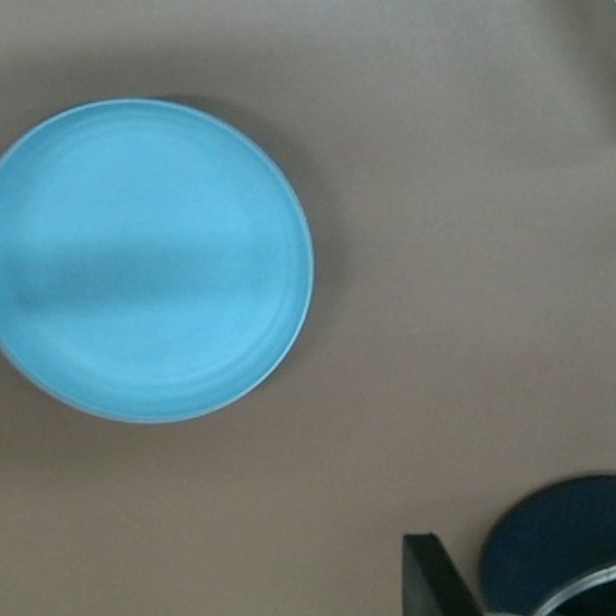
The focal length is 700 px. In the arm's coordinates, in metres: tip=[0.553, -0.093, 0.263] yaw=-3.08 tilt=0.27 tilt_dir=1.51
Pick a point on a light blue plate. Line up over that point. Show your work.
Light blue plate: at (141, 246)
Where the gripper would land: (236, 220)
Error right in the picture ≈ -0.057 m
Error up in the picture ≈ -0.017 m
Picture right, in the arm's axes = (cos(yaw), sin(yaw)) = (cos(-3.08), sin(-3.08)) = (-0.998, -0.062)
Picture up, in the arm's axes = (-sin(yaw), cos(yaw)) = (0.062, -0.998)
Move = error right · picture right + error up · picture up = -0.057 · (-0.998, -0.062) + (-0.017) · (0.062, -0.998) = (0.056, 0.021) m
Target = tip + move = (0.553, -0.093) + (0.056, 0.021) = (0.609, -0.072) m
Length of the move = √(0.056² + 0.021²) = 0.060 m
Already lined up (within 0.02 m)? 0.060 ≥ 0.02, so no
